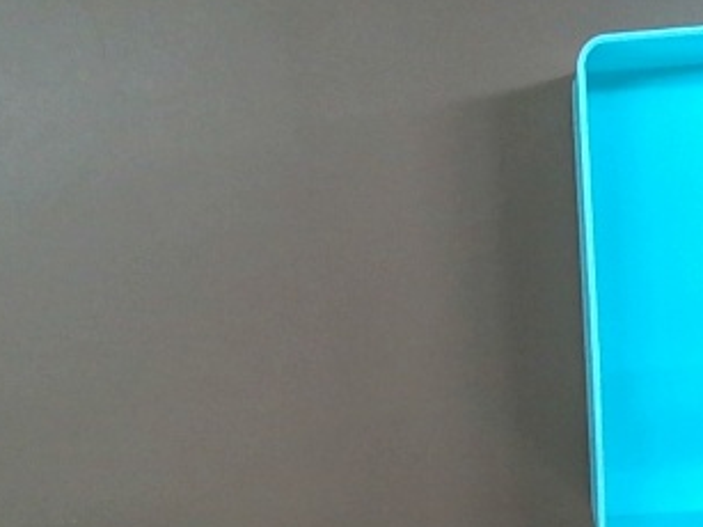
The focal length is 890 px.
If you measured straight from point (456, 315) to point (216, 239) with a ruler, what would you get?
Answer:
6.5 in
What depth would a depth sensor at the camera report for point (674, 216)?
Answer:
22.1 in
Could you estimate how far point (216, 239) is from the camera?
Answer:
23.5 in
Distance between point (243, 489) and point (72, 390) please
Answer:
5.3 in
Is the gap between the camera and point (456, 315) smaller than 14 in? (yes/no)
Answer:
no
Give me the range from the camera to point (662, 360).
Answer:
22.5 in
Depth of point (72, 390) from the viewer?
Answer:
24.4 in
